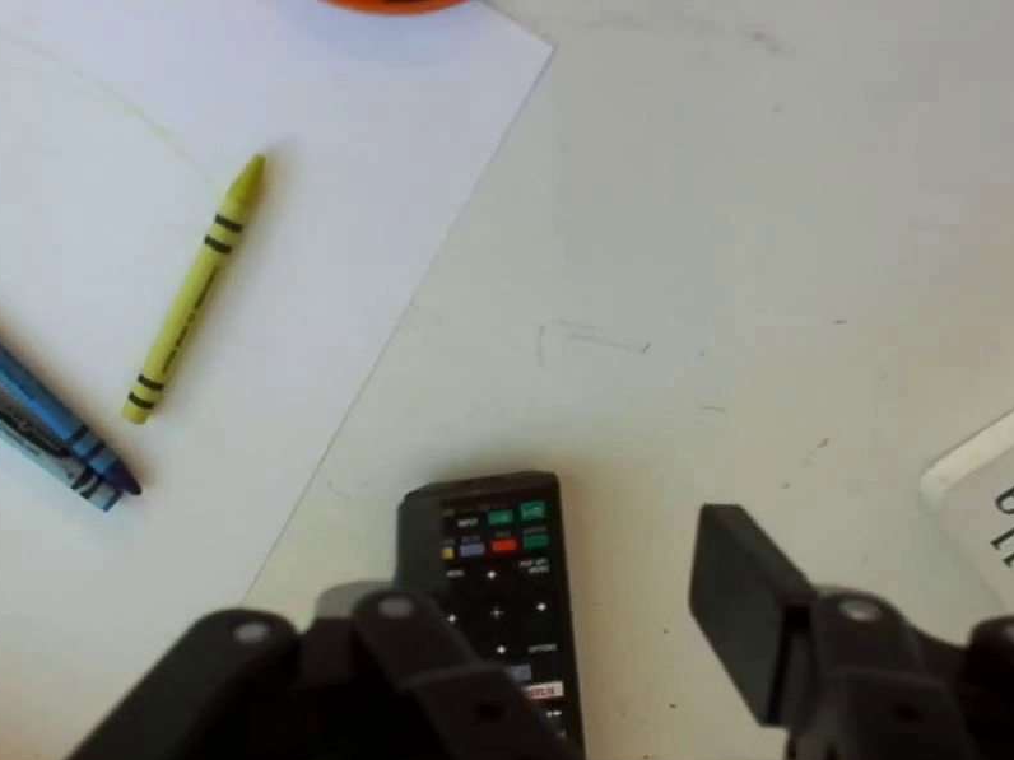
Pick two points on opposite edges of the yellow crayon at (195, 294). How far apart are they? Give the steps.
True size ≈ 8.5 cm
Edges: (134, 423), (264, 154)
Size in pixels = sqrt((264 - 134)^2 + (423 - 154)^2) = 299 px
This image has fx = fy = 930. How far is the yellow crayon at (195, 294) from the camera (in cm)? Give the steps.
Depth = focal length * true size / size in pixels = 930 * 8.5 / 299 = 26.4 cm
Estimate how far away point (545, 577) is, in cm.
27.6
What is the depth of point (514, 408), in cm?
27.9
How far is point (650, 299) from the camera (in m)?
0.27
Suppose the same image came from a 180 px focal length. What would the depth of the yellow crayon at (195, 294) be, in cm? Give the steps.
Depth = focal length * true size / size in pixels = 180 * 8.5 / 299 = 5.1 cm
